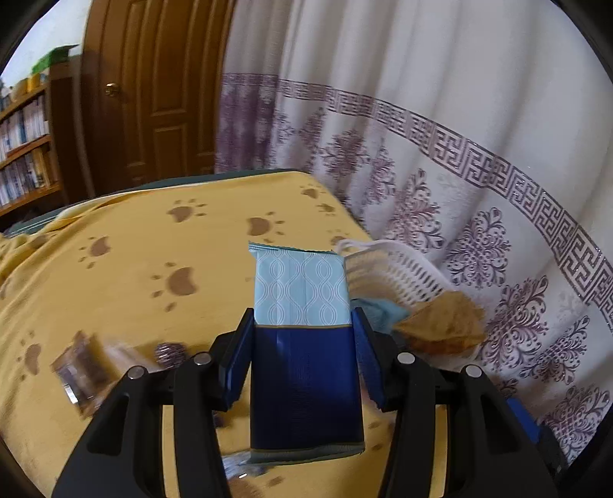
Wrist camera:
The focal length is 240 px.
For this image, is the camera closer to the surface at [328, 420] or not, when compared with the surface at [171, 155]? Reply YES or NO.

YES

What's the z-distance of the surface at [159, 128] from the camera? Use a full sentence.

Looking through the camera, the surface at [159, 128] is about 0.921 meters away.

Are the camera and the surface at [225, 163] separated by more than 0.41 meters? Reply YES or NO.

YES

What distance separates the surface at [301, 334] from the camera? Use a full sentence.

The surface at [301, 334] appears at a camera distance of 0.108 meters.

